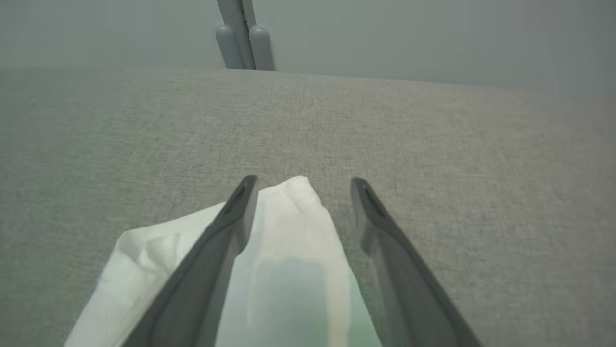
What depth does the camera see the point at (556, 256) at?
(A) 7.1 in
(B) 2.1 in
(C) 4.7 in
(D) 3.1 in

(C) 4.7 in

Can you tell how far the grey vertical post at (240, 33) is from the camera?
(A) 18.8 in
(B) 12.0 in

(A) 18.8 in

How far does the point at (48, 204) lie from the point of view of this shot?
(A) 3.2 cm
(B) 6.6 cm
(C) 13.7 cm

(C) 13.7 cm

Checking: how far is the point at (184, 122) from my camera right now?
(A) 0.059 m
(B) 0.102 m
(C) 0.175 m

(C) 0.175 m

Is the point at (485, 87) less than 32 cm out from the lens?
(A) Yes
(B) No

(A) Yes

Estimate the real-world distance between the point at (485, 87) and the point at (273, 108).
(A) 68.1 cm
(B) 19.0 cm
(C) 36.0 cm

(B) 19.0 cm

